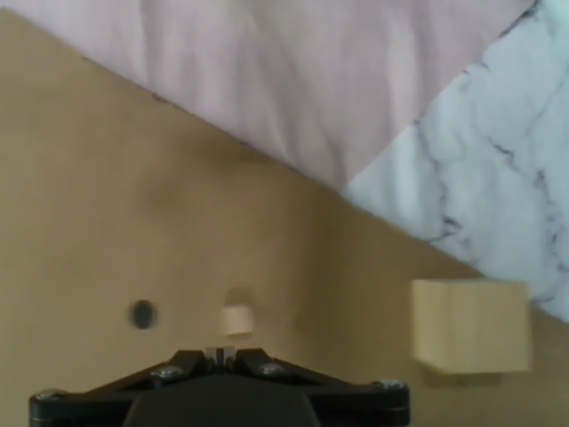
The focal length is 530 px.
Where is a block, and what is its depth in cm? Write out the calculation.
Location: (472, 333)
Edge pixels: (472, 280), (472, 373)
Size in pixels = 373 - 280 = 93 px
Real size ≈ 6.2 cm
Depth = focal length · real size / size in pixels = 530 · 6.2 / 93 = 35.3 cm
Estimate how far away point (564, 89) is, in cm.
45.2
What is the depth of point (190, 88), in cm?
43.9
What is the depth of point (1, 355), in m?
0.414
